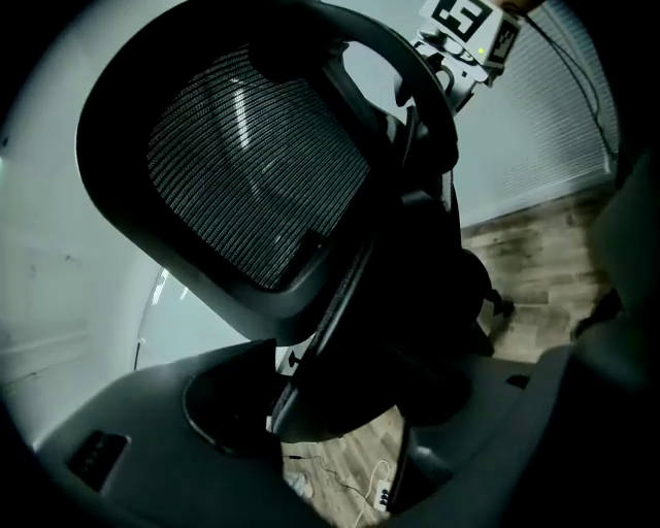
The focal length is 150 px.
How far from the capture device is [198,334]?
1400 millimetres

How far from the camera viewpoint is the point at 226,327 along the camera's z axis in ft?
5.015
